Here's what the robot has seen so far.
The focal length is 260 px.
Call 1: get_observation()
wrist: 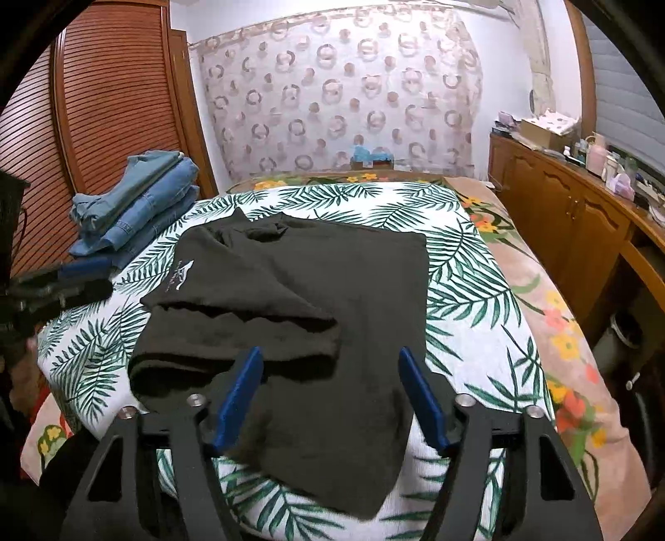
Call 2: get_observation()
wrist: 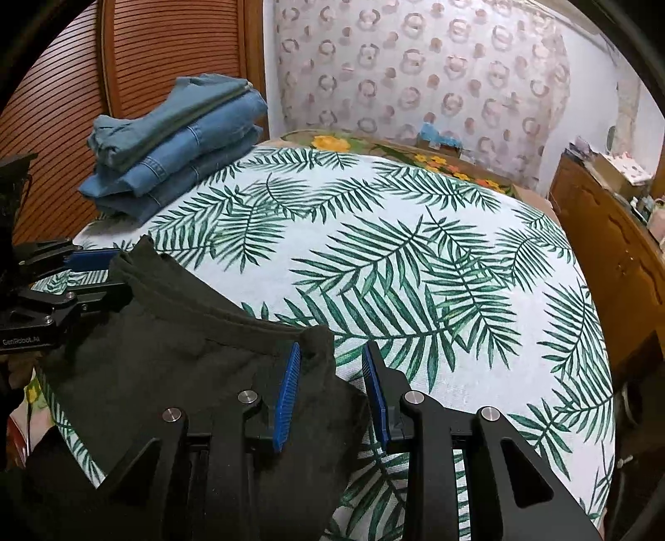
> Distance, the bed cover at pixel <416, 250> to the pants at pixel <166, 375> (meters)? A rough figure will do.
Estimated: 0.20 m.
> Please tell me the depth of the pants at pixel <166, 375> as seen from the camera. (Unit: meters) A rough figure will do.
It's roughly 0.12 m from the lens.
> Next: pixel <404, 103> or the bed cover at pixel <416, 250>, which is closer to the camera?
The bed cover at pixel <416, 250> sits closer.
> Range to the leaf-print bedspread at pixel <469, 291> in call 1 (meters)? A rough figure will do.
Approximately 0.21 m.
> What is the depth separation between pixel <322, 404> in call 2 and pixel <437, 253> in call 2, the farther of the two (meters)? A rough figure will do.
Just about 0.09 m.
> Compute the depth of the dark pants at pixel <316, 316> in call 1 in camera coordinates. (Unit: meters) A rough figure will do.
That's 0.19 m.
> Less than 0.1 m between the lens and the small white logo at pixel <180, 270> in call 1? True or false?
false
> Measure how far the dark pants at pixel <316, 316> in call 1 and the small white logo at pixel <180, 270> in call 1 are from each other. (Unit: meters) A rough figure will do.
roughly 0.17 m
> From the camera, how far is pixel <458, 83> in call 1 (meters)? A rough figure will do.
The depth is 1.27 m.
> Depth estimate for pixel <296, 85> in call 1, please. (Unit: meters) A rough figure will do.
1.52 m from the camera.
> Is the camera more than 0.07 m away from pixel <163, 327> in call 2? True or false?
true
